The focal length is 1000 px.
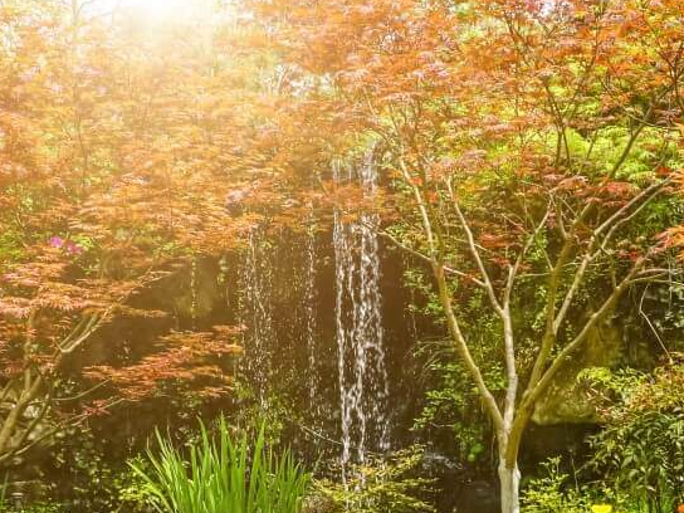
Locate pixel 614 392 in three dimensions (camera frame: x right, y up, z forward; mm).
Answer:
(1908, -971, 7138)

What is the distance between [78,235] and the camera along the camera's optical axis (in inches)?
312

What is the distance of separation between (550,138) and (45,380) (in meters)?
4.40

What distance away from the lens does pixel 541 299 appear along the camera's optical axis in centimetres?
788

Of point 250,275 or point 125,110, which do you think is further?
point 250,275

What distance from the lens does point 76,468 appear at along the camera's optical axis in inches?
341

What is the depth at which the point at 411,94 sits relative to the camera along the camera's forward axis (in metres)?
6.06

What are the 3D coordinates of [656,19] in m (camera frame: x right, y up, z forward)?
(1.74, 1.31, 5.70)

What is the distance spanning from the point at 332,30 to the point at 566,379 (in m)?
3.18

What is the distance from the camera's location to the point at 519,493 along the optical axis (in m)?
7.32

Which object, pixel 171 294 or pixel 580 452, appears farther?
pixel 171 294

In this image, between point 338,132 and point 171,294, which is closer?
point 338,132

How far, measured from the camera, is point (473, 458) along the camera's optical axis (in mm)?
7839

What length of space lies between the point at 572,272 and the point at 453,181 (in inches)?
52.2

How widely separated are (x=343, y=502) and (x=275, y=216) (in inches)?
92.5

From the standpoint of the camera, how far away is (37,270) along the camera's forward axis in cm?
709

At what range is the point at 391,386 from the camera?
330 inches

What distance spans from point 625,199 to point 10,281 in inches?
175

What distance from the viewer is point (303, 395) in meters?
8.53

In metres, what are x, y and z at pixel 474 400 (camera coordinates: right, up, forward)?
(1.03, -1.14, 7.89)

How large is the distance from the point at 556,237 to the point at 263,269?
2.52 m
